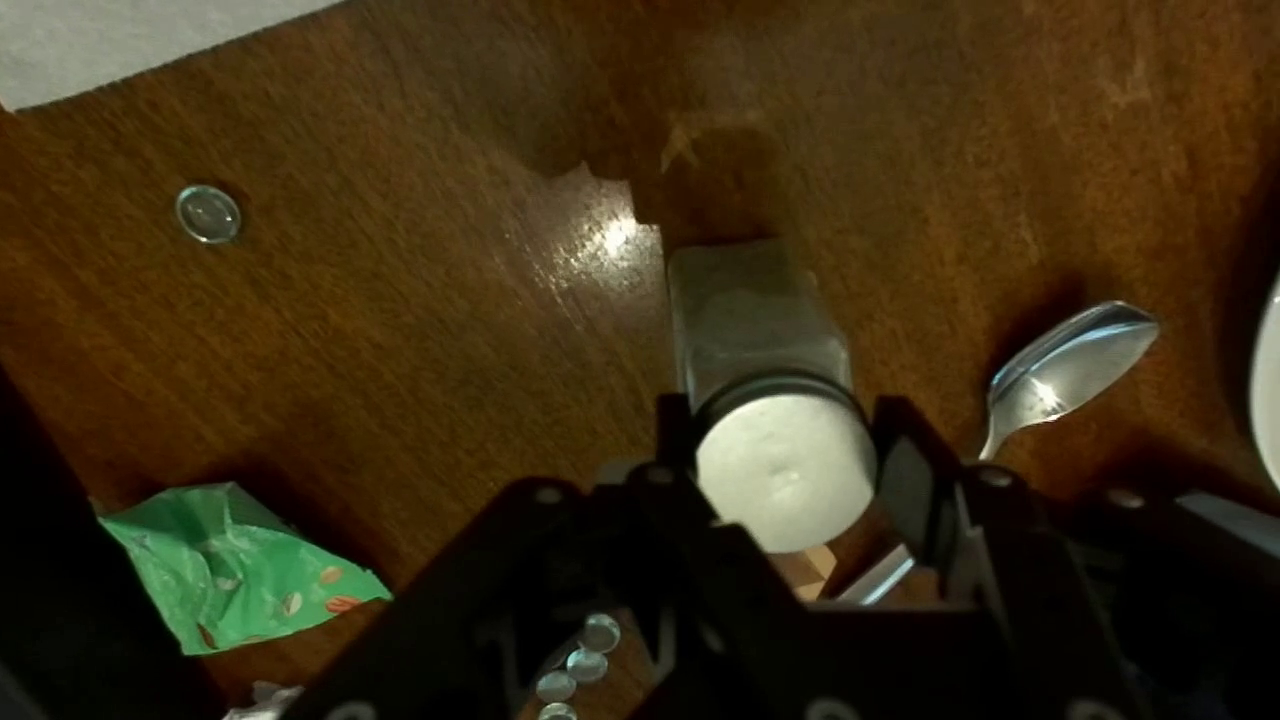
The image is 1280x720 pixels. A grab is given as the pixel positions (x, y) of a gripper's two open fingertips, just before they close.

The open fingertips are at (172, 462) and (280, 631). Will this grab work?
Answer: Yes

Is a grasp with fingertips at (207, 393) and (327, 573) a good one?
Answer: No

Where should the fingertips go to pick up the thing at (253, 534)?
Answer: [[220, 455], [324, 626]]

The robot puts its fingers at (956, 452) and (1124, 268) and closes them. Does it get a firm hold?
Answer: Yes

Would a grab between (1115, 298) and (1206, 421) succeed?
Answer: No

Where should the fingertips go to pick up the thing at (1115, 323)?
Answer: [[990, 290], [1115, 401]]

